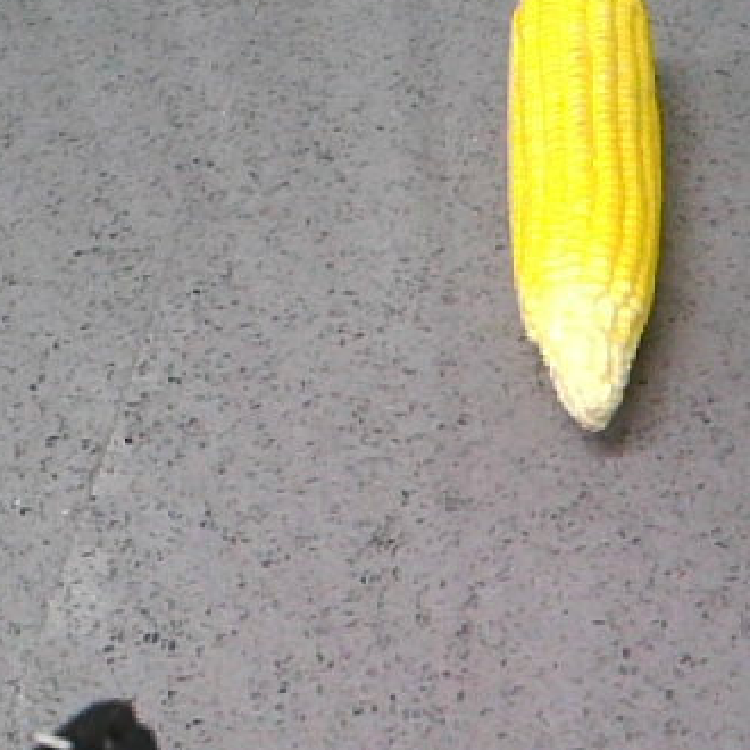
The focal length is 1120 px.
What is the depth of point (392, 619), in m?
0.290
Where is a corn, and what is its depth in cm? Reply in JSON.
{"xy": [582, 128], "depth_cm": 33.2}
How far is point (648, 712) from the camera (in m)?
0.273
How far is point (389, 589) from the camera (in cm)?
29.5
